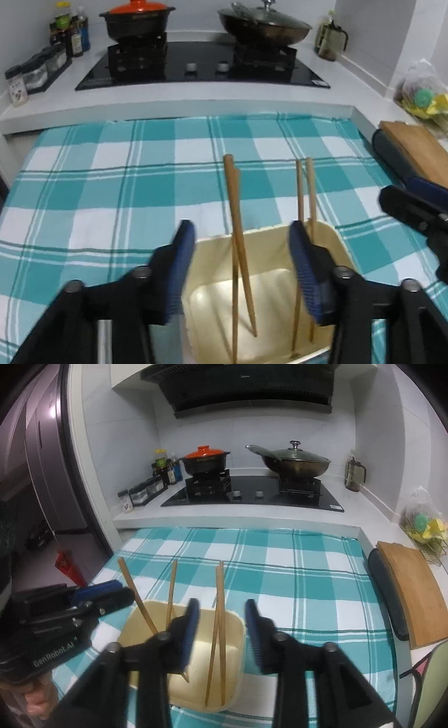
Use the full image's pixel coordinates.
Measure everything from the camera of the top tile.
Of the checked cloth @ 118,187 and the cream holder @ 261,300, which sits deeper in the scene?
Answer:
the checked cloth
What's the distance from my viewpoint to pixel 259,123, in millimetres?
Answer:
approx. 555 millimetres
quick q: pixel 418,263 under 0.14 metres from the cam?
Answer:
no
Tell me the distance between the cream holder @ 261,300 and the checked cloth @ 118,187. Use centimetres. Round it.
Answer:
approx. 29 centimetres
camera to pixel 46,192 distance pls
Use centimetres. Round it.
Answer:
approx. 36 centimetres
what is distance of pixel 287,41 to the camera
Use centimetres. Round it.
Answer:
approx. 64 centimetres
